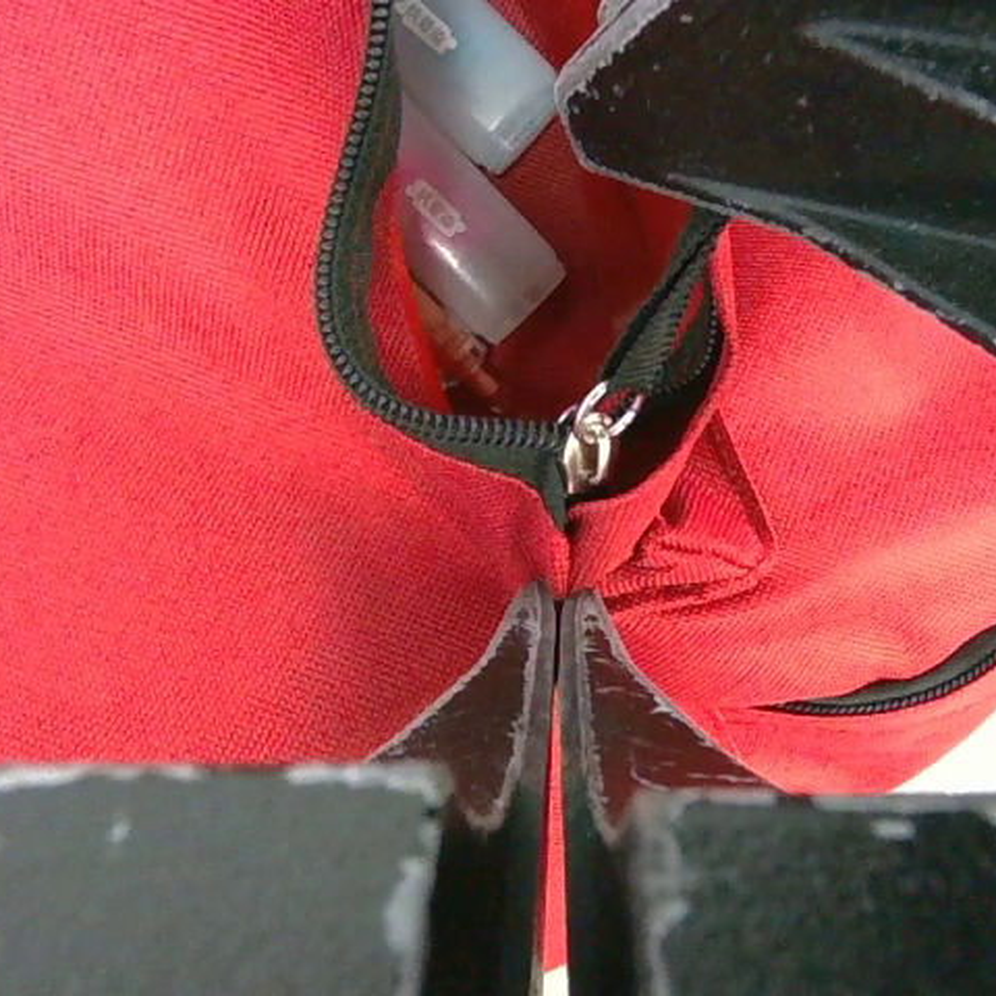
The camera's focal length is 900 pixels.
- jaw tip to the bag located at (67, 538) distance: 8.3cm
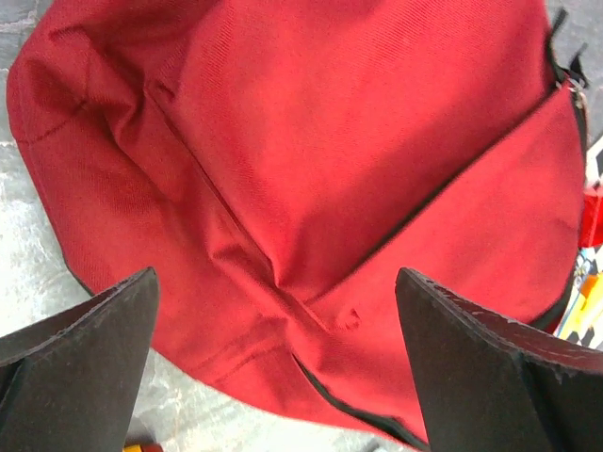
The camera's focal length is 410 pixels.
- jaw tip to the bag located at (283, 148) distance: 8.0cm
